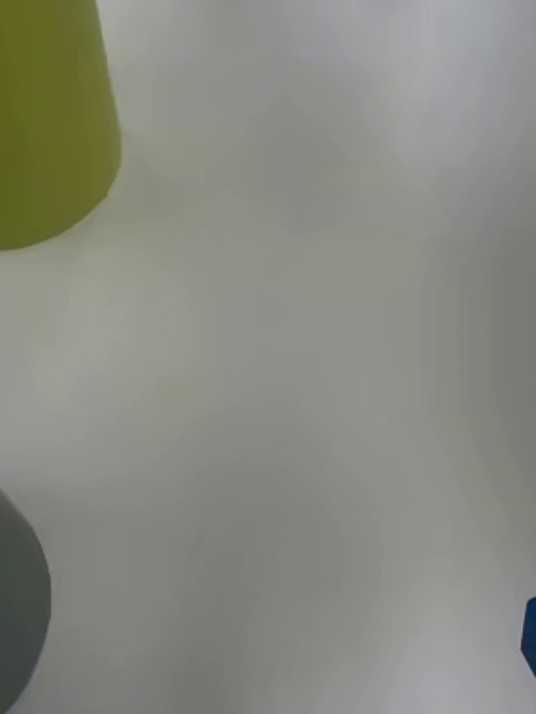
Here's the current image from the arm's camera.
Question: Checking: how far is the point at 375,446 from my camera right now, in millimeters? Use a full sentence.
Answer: Seen from the camera, the point at 375,446 lies at a depth of 434 millimeters.

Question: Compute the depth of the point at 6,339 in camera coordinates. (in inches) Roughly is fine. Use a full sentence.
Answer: The point at 6,339 appears at a camera distance of 19 inches.

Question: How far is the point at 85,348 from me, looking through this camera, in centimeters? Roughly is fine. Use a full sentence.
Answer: The point at 85,348 has a depth from the camera of 47 centimeters.

